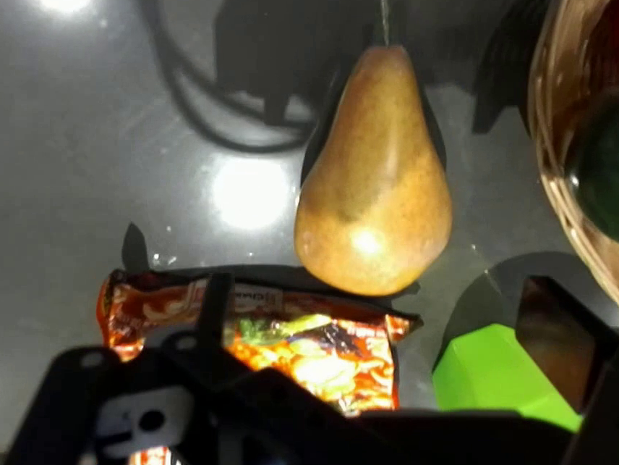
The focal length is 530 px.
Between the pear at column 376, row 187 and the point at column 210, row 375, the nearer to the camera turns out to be the point at column 210, row 375.
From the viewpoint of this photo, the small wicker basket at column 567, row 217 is 8.6in away.
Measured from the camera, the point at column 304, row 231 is 8.9in away.
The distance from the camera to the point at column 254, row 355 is 10.4in.
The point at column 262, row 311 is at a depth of 10.3in.
